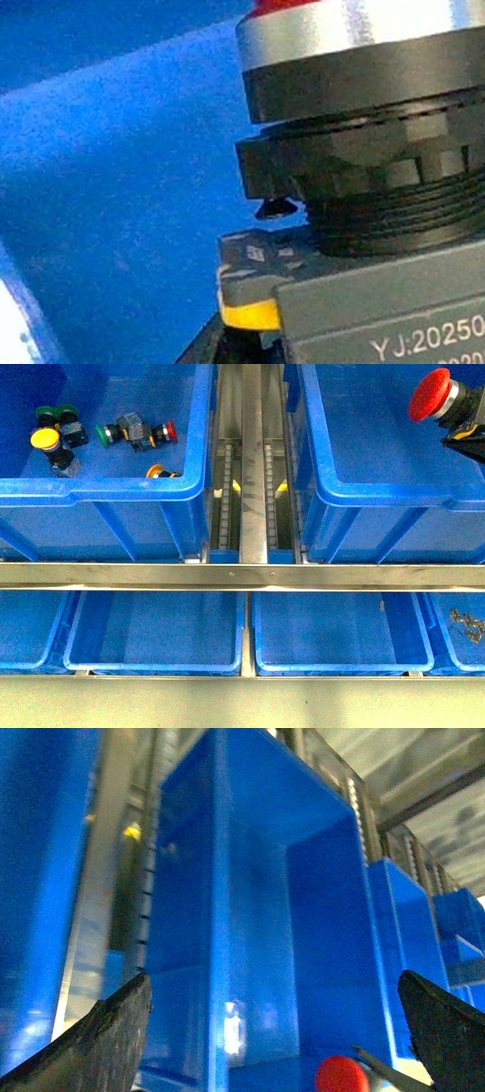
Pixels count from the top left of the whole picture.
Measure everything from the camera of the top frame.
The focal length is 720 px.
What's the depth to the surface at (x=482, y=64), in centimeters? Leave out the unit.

7.6

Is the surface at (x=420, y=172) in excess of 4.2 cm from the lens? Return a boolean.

true

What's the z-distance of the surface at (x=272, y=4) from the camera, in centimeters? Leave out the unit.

8.0

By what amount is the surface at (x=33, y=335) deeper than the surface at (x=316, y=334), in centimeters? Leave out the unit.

5.2

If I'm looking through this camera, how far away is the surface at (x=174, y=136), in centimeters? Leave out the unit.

33.1

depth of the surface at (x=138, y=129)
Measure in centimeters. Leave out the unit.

32.5

